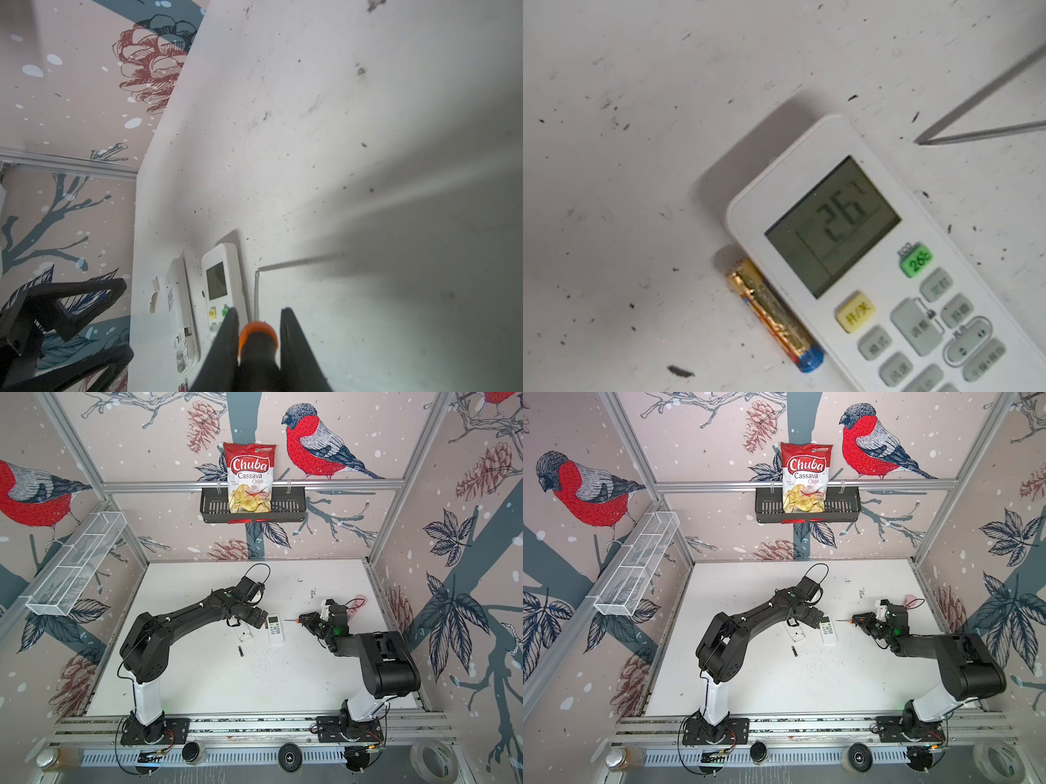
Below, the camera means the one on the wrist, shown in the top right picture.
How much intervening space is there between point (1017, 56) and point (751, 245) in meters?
0.12

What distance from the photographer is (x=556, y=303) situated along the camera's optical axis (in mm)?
155

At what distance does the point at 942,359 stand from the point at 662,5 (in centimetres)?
14.9

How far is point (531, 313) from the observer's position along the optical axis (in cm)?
15.3

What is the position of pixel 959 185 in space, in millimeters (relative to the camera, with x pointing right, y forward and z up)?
(60, 197, 3)

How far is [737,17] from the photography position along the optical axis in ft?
0.60

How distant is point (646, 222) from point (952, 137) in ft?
0.38

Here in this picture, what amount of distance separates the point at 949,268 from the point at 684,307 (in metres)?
0.09

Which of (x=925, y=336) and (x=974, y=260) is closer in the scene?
(x=925, y=336)

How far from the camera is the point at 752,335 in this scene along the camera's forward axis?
17.2 cm

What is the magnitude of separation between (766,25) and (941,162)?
7.9 cm

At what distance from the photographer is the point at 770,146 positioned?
180 mm

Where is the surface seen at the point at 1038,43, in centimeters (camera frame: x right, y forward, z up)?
(8.9, 20.9, 5.1)

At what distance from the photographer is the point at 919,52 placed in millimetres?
198

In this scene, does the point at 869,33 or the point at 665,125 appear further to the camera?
the point at 869,33

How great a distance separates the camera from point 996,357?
6.90 inches

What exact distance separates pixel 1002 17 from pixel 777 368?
0.481 ft

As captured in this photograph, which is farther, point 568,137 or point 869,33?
point 869,33

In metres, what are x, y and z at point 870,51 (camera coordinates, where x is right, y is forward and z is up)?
(0.028, 0.193, 0.049)

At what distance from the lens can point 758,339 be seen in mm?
173

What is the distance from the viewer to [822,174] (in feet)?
0.55
